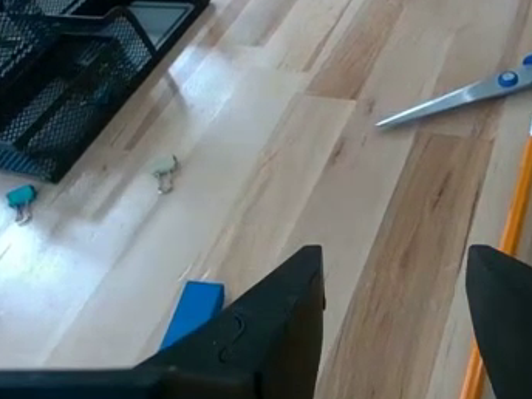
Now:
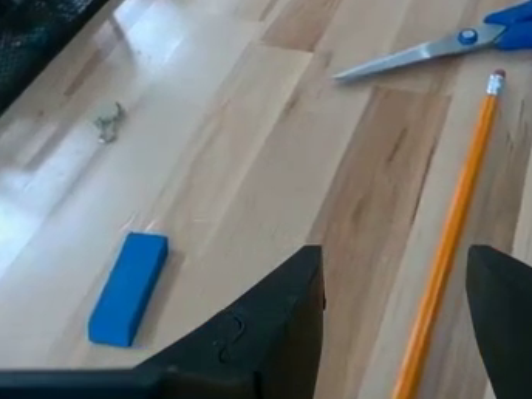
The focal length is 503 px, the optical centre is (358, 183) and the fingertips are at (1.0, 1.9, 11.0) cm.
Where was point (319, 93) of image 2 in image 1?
[363, 140]
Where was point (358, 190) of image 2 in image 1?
[405, 236]
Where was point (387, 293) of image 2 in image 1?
[438, 339]
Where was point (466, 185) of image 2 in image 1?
[513, 228]
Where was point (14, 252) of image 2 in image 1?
[82, 301]
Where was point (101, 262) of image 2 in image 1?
[161, 310]
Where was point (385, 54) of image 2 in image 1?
[427, 100]
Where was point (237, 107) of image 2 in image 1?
[286, 156]
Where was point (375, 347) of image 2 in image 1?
[427, 396]
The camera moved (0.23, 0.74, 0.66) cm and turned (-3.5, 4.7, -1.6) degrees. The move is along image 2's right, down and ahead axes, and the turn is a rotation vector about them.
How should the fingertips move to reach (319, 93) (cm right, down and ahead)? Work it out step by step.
Same point in image 1: (363, 140)
Lens distortion: small
Corrected for the turn = (363, 140) rotated by (3.5, -4.7, 1.6) degrees = (323, 108)
Parallax in y = 108 - 93 = 15 px
Pixels from centre = 108 - 183 = -75 px
Depth = (focal length * move down - pixels from centre * move ahead) / parallax = (503 * 0.74 - (-75) * 0.66) / 15 = (372.22 - (-49.5)) / 15 = 421.72 / 15 = 28.1 cm
Right of the camera = (x - centre x) * depth / focal length = (319 - 358) * 28.1 / 503 = -2.2 cm
Down from the camera = (y - centre y) * depth / focal length = (93 - 183) * 28.1 / 503 = -5.0 cm
From the fingertips = (right, down, depth) - fingertips = (-2.2, -5.0, 28.1) - (1.0, 1.9, 11.0) = (-3.2, -6.9, 17.1) cm
Would closing now pinch that exact spot? no
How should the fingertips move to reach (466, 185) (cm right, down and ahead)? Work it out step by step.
Same point in image 1: (513, 228)
Lens distortion: small
Corrected for the turn = (513, 228) rotated by (3.5, -4.7, 1.6) degrees = (467, 200)
Parallax in y = 200 - 185 = 15 px
Pixels from centre = 200 - 183 = 17 px
Depth = (focal length * move down - pixels from centre * move ahead) / parallax = (503 * 0.74 - 17 * 0.66) / 15 = (372.22 - 11.22) / 15 = 361 / 15 = 24.1 cm
Right of the camera = (x - centre x) * depth / focal length = (466 - 358) * 24.1 / 503 = 5.2 cm
Down from the camera = (y - centre y) * depth / focal length = (185 - 183) * 24.1 / 503 = 0.1 cm
From the fingertips = (right, down, depth) - fingertips = (5.2, 0.1, 24.1) - (1.0, 1.9, 11.0) = (4.2, -1.8, 13.1) cm
Would closing now pinch that exact spot? no
